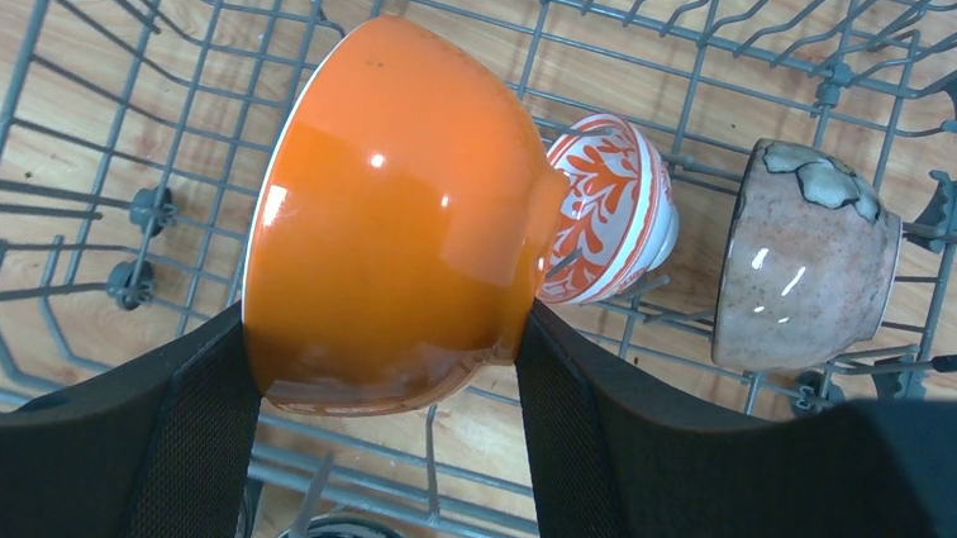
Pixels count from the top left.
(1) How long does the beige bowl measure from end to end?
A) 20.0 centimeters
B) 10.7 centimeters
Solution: B
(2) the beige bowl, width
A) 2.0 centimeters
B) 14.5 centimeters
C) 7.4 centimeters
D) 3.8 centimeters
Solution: C
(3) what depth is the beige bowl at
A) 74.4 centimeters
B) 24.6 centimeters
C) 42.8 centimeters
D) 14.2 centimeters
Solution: B
